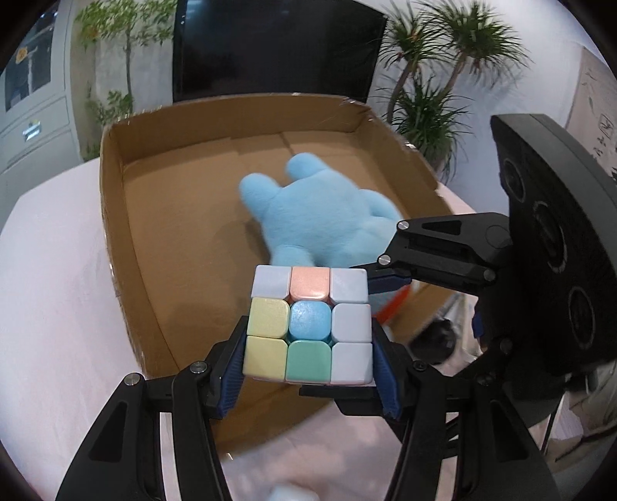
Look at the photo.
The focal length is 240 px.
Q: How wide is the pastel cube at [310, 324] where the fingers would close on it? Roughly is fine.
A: 19 mm
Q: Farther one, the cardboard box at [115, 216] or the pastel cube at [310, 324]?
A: The cardboard box
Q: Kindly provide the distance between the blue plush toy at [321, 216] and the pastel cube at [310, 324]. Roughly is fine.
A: 126 mm
